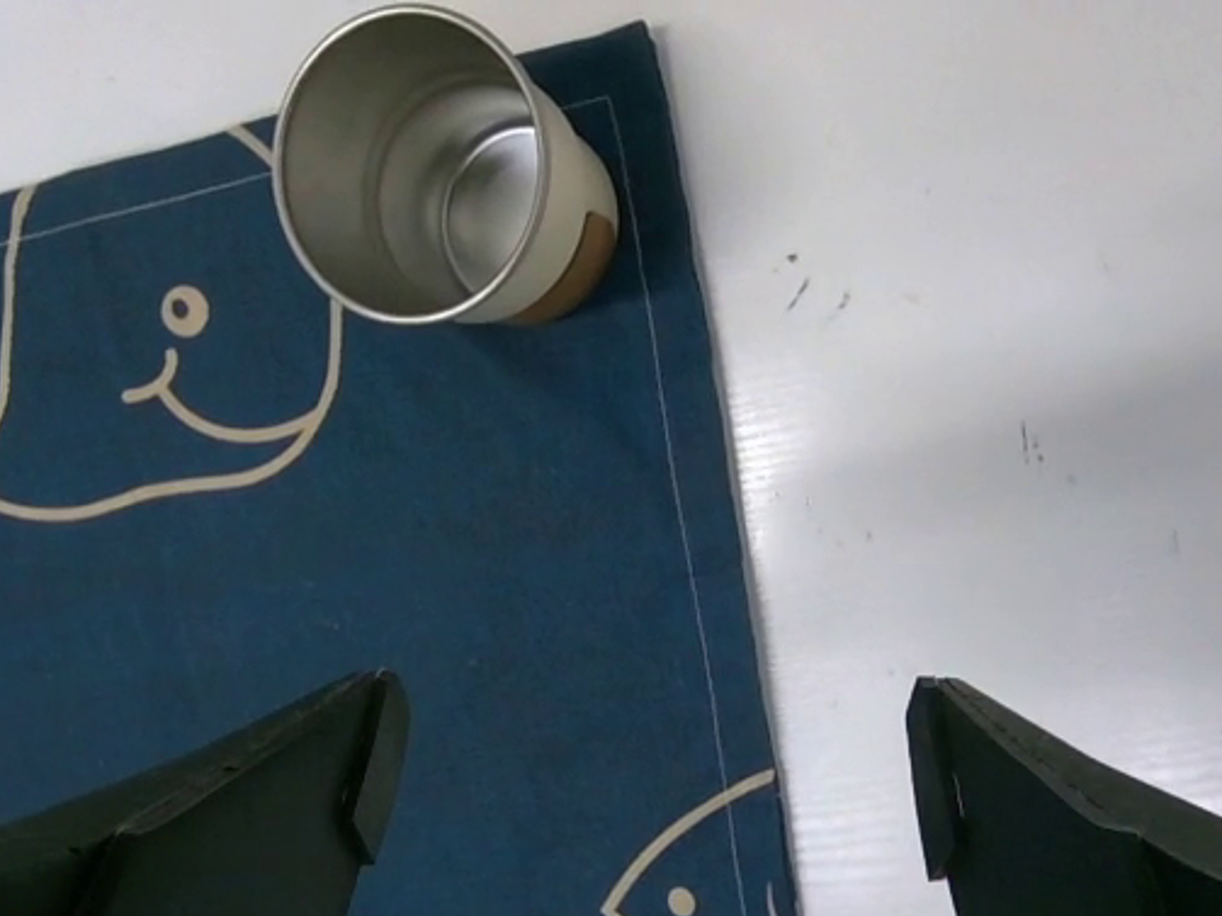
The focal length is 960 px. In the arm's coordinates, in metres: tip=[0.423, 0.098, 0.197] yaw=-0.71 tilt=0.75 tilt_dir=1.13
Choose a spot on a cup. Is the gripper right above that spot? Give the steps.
Cup: at (438, 188)
Going straight down, the gripper lands at: (806, 555)
Gap right in the image ≈ -0.120 m
Gap up in the image ≈ 0.120 m
Image right, in the arm's axes = (cos(yaw), sin(yaw)) = (cos(-0.71), sin(-0.71)) = (0.758, -0.652)
Image up, in the arm's axes = (-sin(yaw), cos(yaw)) = (0.652, 0.758)
Move = gap right × image right + gap up × image up = -0.120 × (0.758, -0.652) + 0.120 × (0.652, 0.758) = (-0.013, 0.169) m
New position = tip + move = (0.423, 0.098) + (-0.013, 0.169) = (0.410, 0.267) m
Length of the move = √((-0.013)² + 0.169²) = 0.169 m
Lined up (within 0.02 m)? 0.169 ≥ 0.02, so no
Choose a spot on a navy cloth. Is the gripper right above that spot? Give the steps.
Navy cloth: at (195, 492)
Going straight down, the gripper lands at: (806, 555)
Gap right in the image ≈ -0.235 m
Gap up in the image ≈ 0.018 m
Image right, in the arm's axes = (cos(yaw), sin(yaw)) = (cos(-0.71), sin(-0.71)) = (0.758, -0.652)
Image up, in the arm's axes = (-sin(yaw), cos(yaw)) = (0.652, 0.758)
Move = gap right × image right + gap up × image up = -0.235 × (0.758, -0.652) + 0.018 × (0.652, 0.758) = (-0.166, 0.167) m
New position = tip + move = (0.423, 0.098) + (-0.166, 0.167) = (0.257, 0.265) m
Length of the move = √((-0.166)² + 0.167²) = 0.235 m
Lined up (within 0.02 m)? 0.235 ≥ 0.02, so no
